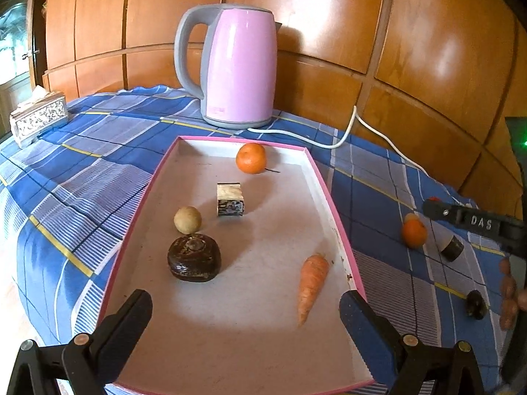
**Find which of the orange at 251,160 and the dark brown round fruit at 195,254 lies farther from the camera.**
The orange, by depth.

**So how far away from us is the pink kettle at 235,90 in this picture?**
Roughly 0.334 m from the viewpoint.

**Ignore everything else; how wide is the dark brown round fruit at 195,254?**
Best guess: 0.040 m.

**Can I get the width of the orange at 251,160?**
Just about 0.037 m.

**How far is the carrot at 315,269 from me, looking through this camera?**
Depth: 0.170 m.

